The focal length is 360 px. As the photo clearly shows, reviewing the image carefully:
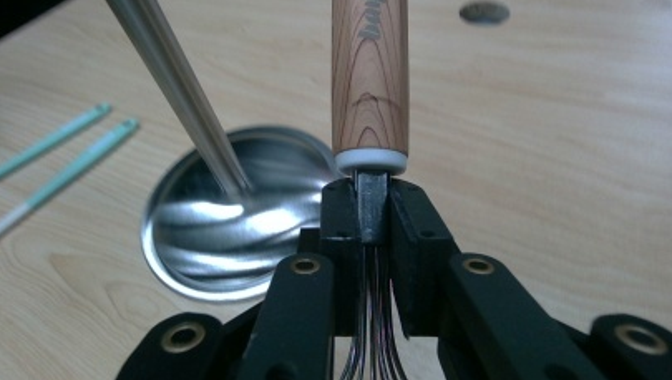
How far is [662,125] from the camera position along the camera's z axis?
0.252 meters

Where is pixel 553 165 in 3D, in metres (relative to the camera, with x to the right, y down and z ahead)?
(0.148, -0.017, 0.244)

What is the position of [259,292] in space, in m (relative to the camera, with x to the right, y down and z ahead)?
(-0.045, 0.060, 0.213)

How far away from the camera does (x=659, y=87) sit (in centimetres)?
27.3

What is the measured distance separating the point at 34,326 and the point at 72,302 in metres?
0.023

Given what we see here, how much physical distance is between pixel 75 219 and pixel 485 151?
304mm

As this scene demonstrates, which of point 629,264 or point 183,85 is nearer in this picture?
point 183,85

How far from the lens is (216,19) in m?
0.423

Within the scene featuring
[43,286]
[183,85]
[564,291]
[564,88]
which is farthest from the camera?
[564,88]

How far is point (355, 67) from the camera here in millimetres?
110

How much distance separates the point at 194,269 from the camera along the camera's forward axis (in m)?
0.225

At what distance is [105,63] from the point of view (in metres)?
0.394

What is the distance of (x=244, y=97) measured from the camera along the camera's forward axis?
1.076 ft

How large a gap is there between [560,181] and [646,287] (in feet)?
0.247

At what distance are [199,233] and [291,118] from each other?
0.121 metres

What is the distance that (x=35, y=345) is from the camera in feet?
0.696

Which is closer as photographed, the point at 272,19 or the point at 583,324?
the point at 583,324

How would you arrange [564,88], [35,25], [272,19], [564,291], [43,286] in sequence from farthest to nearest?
[35,25]
[272,19]
[564,88]
[43,286]
[564,291]

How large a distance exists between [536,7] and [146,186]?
401 mm

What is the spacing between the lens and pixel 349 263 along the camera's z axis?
7.5 cm

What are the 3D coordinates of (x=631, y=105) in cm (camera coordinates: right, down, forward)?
(22.2, -6.4, 26.7)

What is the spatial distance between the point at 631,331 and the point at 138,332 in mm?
231

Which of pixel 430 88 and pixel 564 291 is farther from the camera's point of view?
pixel 430 88
